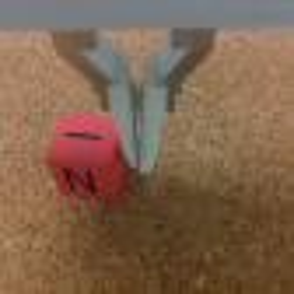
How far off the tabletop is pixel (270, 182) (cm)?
Approximately 0.0 cm.
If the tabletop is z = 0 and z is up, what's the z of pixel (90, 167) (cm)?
Approximately 3.0 cm.
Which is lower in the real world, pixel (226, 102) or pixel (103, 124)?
Pixel (226, 102).
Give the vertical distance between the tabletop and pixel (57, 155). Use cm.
Approximately 3.4 cm.
